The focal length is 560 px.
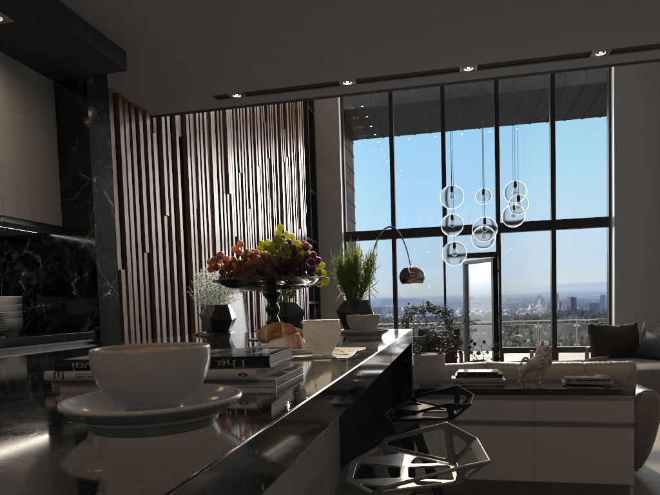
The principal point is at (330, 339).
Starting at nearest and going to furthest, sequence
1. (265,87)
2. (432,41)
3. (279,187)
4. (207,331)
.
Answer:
(207,331) < (432,41) < (265,87) < (279,187)

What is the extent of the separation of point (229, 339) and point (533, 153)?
8724 millimetres

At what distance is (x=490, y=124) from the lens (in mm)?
9267

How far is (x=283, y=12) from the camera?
8.78ft

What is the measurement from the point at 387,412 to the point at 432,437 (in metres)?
2.00

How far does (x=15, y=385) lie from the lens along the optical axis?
803 mm

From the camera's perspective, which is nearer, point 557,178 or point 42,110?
point 42,110

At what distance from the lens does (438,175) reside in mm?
9488

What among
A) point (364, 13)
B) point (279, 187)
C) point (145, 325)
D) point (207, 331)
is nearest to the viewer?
point (207, 331)

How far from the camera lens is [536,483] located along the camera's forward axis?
3.55 metres

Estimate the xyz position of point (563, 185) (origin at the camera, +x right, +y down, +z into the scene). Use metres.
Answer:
(3.77, -2.48, 9.09)

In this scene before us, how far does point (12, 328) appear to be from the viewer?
10.1 feet

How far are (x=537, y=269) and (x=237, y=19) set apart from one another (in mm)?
7593

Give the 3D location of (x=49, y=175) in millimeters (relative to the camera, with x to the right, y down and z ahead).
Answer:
(-1534, -897, 3090)

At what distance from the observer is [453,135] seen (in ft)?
30.8

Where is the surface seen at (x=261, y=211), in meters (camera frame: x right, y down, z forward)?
(-0.77, -1.43, 6.33)

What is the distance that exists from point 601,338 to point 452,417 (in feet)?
22.9

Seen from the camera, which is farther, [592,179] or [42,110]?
[592,179]

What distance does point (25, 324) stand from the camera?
3.27 m

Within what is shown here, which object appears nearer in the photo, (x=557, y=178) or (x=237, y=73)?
(x=237, y=73)

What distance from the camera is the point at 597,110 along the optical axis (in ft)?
29.3

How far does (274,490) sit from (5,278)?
104 inches

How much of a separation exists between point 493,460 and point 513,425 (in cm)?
26
